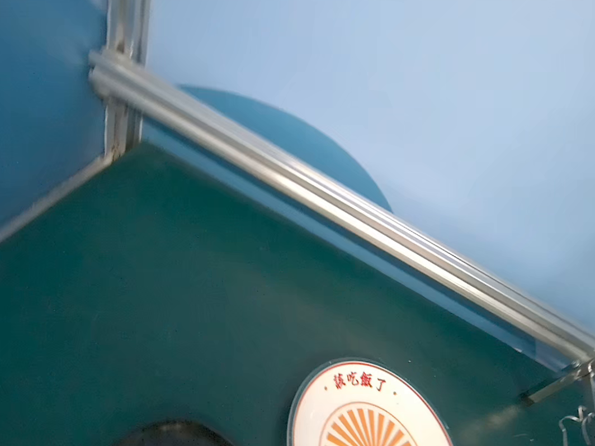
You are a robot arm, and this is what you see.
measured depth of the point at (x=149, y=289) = 36 cm
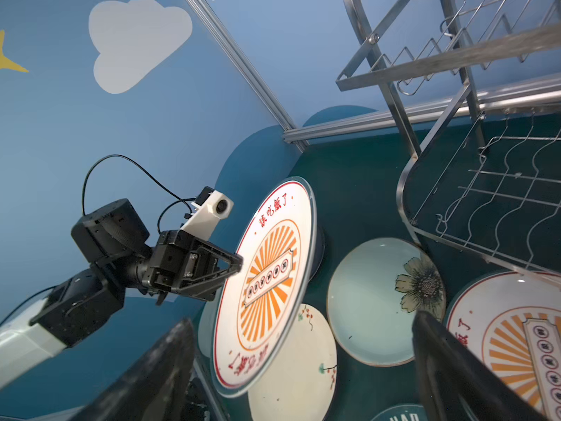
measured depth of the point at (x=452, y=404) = 7 cm
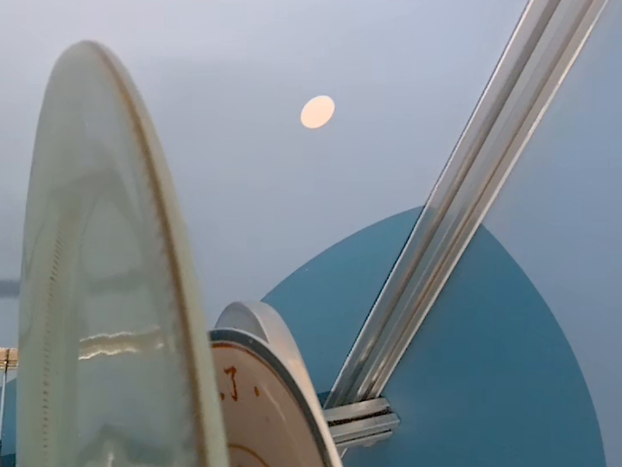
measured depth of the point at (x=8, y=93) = 30 cm
